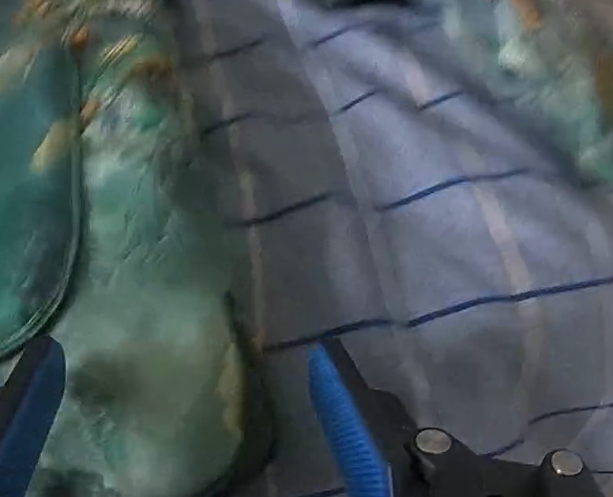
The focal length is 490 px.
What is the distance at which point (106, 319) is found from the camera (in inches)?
5.09

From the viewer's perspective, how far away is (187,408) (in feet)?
0.392

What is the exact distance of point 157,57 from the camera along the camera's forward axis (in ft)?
0.609

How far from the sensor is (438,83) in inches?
8.95

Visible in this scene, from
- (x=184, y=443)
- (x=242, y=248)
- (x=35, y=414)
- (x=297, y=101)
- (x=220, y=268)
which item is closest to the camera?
(x=35, y=414)

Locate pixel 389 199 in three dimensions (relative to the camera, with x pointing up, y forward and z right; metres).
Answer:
(0.019, 0.194, 0.034)

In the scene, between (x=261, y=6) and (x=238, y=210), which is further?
(x=261, y=6)

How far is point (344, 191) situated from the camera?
195 millimetres

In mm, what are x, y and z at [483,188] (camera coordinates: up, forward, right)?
(23, 194, 75)

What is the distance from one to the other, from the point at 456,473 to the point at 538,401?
0.101 meters

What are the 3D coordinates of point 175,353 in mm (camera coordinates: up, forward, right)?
(-29, 126, -34)

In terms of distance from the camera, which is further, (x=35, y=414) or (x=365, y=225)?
(x=365, y=225)

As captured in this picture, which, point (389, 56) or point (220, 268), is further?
point (389, 56)

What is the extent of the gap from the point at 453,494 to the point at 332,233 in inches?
4.90

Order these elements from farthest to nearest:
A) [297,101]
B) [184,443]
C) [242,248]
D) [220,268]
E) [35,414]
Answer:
1. [297,101]
2. [242,248]
3. [220,268]
4. [184,443]
5. [35,414]

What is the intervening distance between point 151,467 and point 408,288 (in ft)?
0.343

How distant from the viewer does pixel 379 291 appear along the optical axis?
0.560 ft

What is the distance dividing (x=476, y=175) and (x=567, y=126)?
0.052m

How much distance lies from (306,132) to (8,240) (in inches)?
5.13

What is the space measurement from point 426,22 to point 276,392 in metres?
0.212

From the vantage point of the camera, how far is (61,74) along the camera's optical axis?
17.8 centimetres

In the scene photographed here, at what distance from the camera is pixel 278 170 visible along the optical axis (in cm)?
19.7

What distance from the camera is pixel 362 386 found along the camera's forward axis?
0.100 m
